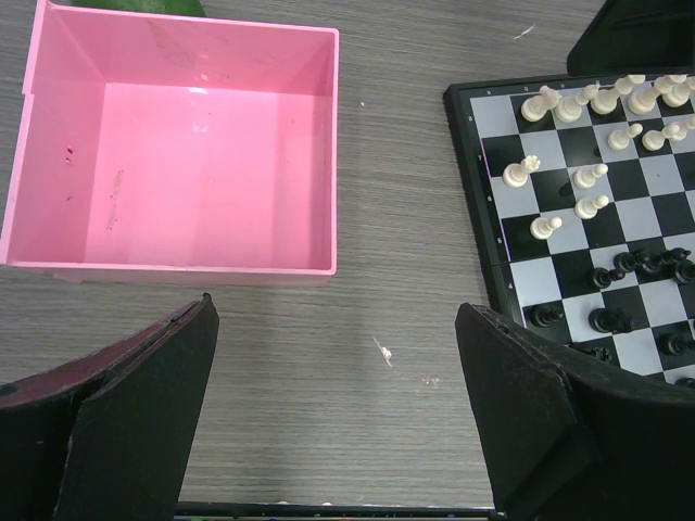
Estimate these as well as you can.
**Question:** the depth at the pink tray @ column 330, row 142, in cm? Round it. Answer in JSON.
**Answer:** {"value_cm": 26}

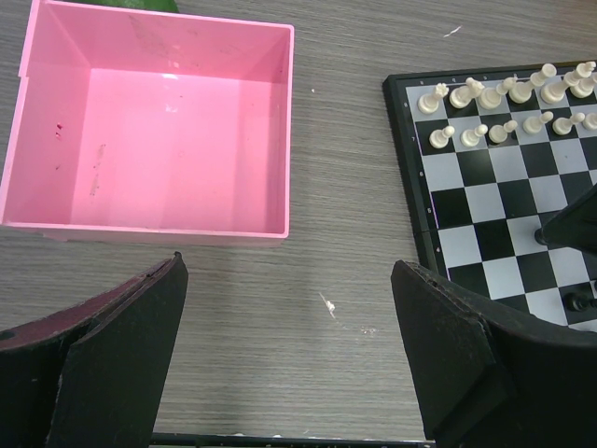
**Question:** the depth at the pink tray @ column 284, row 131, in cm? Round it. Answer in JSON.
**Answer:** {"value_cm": 26}

